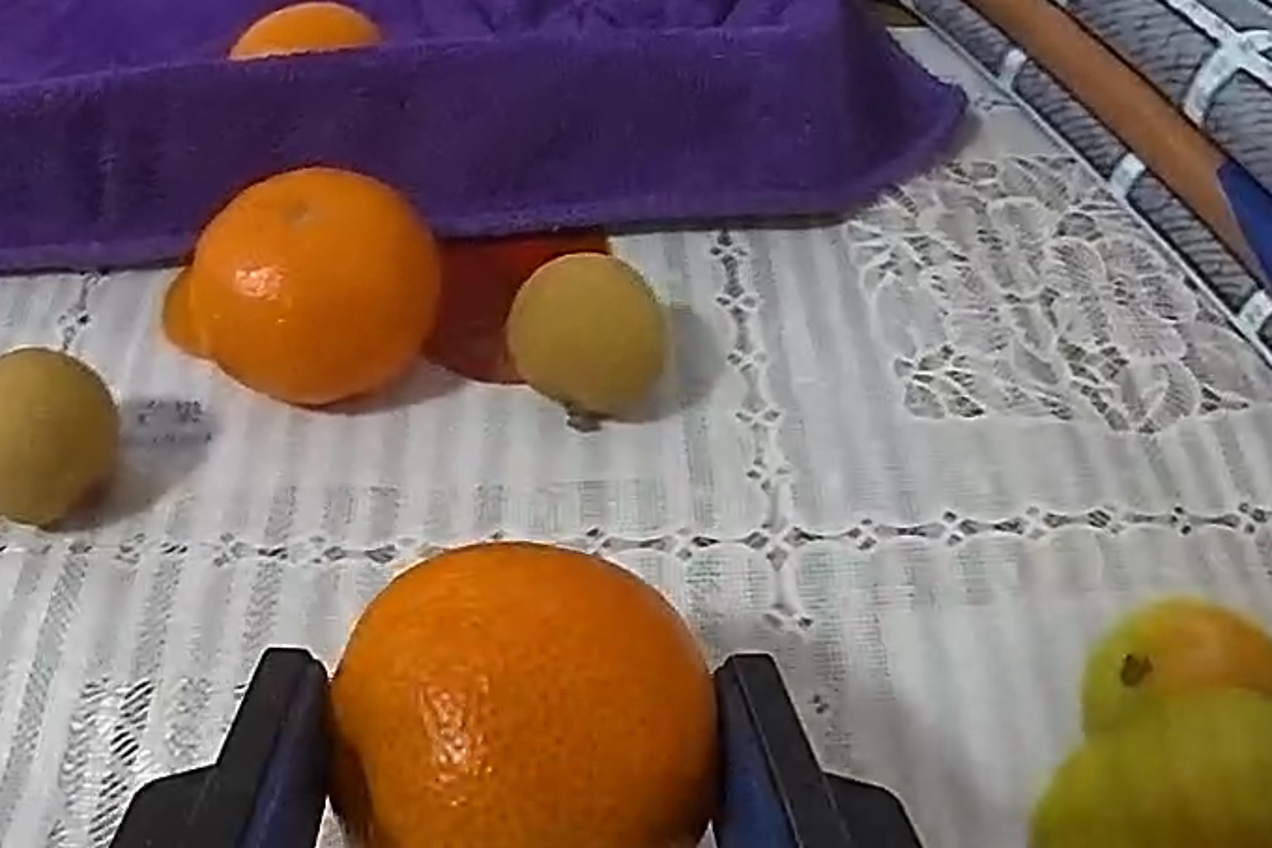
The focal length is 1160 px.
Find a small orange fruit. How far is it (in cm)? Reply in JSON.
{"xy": [520, 708], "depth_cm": 10.0}
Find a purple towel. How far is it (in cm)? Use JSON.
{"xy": [614, 58], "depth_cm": 19.6}
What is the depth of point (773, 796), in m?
0.09
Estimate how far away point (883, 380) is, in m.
0.19
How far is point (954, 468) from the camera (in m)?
0.17
